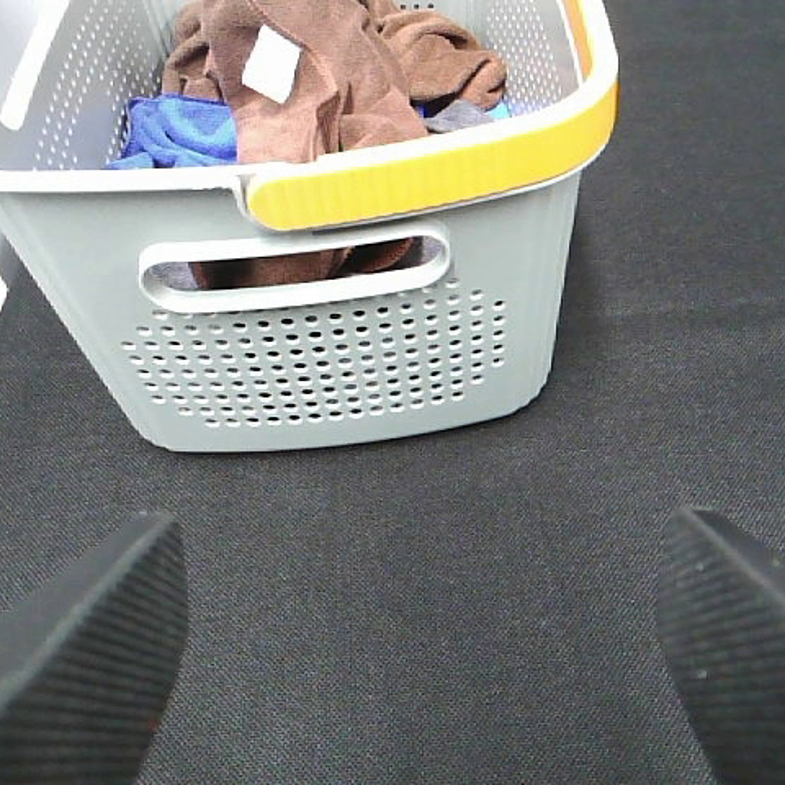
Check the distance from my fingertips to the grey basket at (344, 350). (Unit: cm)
The gap is 24.6 cm.
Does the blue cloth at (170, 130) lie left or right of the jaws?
Should be left.
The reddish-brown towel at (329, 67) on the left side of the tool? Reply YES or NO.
YES.
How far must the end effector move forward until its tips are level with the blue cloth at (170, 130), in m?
0.402 m or so.
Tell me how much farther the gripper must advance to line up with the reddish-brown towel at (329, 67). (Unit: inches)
Around 15.8 in to go.
